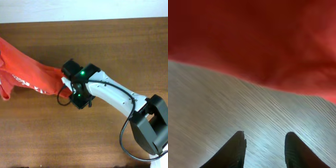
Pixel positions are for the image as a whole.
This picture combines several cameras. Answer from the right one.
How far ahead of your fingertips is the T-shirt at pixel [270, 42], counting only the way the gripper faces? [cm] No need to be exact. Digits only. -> 6
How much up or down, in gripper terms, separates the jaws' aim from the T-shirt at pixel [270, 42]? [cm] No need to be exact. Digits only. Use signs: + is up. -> 5
